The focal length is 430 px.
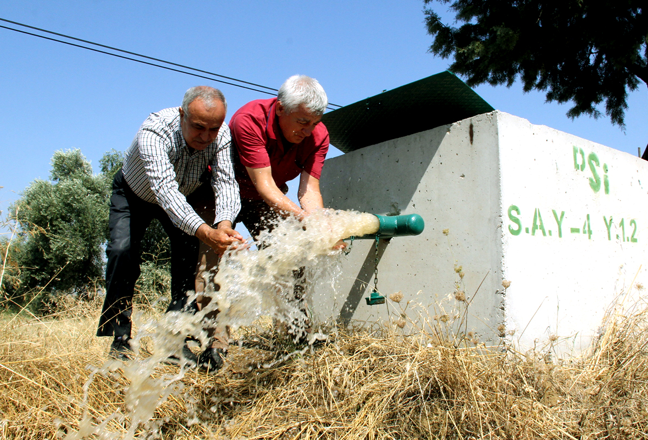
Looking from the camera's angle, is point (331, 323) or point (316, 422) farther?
point (331, 323)

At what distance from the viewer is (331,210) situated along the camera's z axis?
2295mm

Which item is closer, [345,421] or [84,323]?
[345,421]

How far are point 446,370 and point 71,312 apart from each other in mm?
3001

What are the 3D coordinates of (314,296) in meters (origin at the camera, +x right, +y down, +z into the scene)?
(-0.06, 0.51, 2.89)

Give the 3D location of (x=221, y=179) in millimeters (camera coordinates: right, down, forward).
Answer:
(-517, -205, 2176)

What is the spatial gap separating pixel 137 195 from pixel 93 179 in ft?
30.0

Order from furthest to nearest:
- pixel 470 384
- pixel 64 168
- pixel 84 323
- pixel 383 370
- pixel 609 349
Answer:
pixel 64 168
pixel 84 323
pixel 609 349
pixel 383 370
pixel 470 384

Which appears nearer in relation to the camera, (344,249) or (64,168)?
(344,249)

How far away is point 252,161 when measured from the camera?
2.11 meters

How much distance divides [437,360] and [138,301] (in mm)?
4811

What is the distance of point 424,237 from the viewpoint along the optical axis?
2334 mm

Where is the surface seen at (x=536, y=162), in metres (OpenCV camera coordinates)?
(1.12, -0.30, 2.28)

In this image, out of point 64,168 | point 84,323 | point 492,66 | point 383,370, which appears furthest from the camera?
point 64,168

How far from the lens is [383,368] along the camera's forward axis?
5.83 feet

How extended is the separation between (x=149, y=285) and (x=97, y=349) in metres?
6.42

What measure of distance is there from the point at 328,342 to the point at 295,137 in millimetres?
1028

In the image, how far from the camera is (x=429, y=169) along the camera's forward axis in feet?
7.73

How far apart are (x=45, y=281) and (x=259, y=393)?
9.78m

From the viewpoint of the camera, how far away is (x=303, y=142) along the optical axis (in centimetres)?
234

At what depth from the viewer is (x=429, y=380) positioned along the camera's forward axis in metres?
1.60

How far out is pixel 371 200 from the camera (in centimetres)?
269

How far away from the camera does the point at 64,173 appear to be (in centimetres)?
1082
